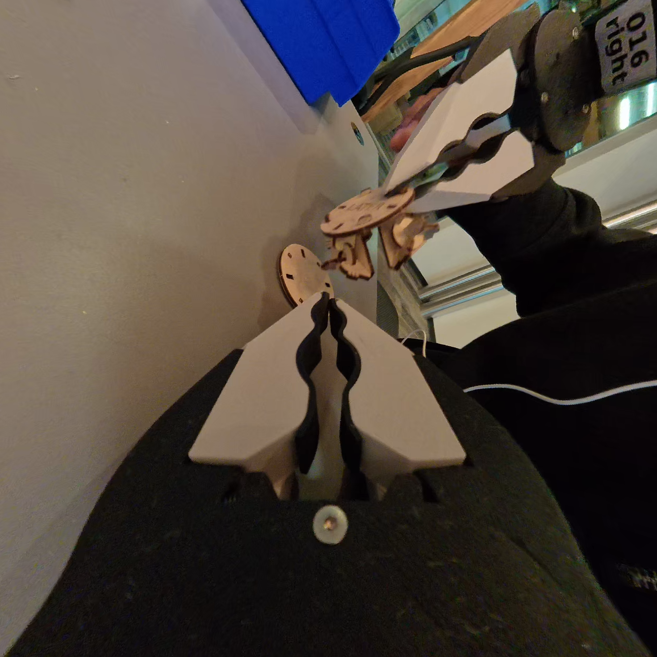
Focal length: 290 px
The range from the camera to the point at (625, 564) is 15.3 cm.
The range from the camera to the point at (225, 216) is 15.7 cm.
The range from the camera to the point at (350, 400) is 7.8 cm.
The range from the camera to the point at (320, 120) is 32.1 cm.
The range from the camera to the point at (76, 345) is 9.0 cm.
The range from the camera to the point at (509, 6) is 181.8 cm.
